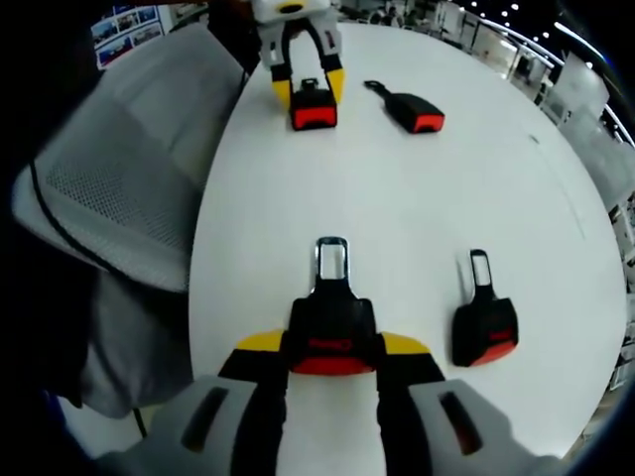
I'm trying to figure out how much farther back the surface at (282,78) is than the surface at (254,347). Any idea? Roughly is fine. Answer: I'd say 10 cm.
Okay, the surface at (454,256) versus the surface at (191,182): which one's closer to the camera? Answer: The surface at (454,256) sits closer.
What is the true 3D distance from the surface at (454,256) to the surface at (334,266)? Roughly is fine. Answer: 10 cm
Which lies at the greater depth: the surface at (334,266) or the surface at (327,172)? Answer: That's the surface at (327,172).
